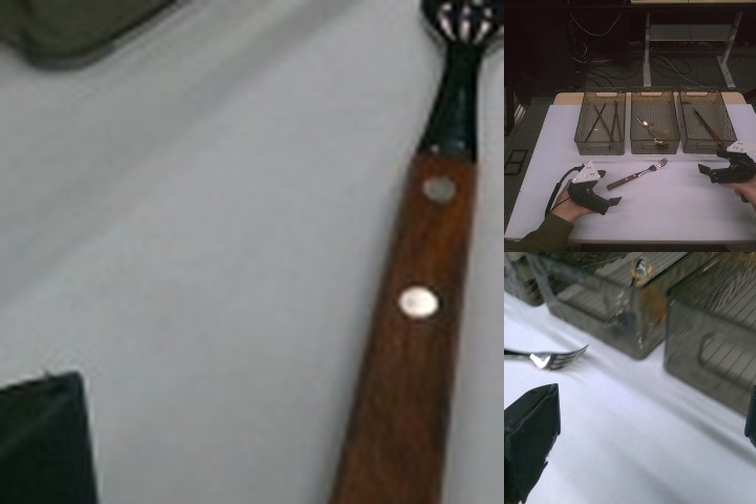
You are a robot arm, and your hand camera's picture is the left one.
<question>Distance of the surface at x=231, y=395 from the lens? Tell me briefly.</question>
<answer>Close to 15.8cm.</answer>
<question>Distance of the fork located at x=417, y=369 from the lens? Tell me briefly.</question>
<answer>Close to 14.6cm.</answer>
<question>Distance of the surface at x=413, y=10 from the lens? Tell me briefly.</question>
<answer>Close to 22.6cm.</answer>
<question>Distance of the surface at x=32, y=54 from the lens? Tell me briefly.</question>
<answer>Close to 21.5cm.</answer>
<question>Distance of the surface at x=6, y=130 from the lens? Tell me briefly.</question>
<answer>Close to 20.6cm.</answer>
